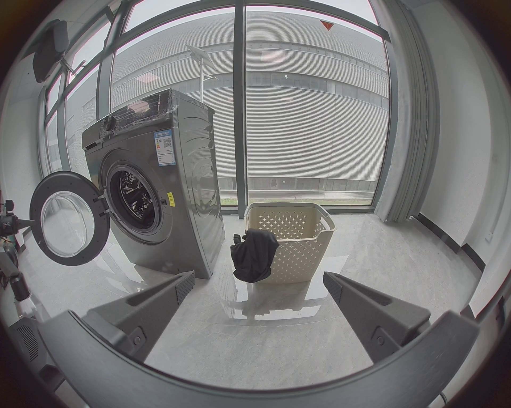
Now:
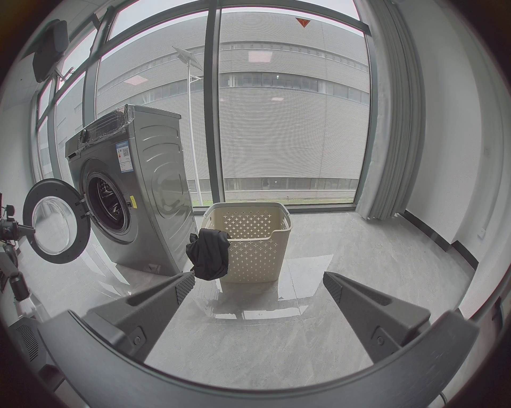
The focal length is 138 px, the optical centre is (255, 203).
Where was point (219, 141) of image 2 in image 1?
[246, 139]
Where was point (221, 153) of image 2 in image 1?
[244, 152]
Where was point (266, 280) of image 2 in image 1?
[301, 280]
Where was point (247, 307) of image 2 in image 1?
[285, 308]
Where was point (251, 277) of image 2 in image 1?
[288, 277]
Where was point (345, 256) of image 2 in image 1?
[369, 256]
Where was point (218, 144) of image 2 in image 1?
[245, 142]
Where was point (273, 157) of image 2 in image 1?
[299, 157]
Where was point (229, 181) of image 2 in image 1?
[253, 180]
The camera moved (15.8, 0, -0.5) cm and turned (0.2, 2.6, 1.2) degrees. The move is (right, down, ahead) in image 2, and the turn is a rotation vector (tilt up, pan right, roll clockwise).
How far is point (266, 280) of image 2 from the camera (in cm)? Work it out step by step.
In image 1: (301, 280)
Lens distortion: too large to triangulate
Depth: about 63.8 cm
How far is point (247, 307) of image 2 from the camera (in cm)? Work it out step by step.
In image 1: (285, 308)
Lens distortion: too large to triangulate
Depth: about 53.0 cm
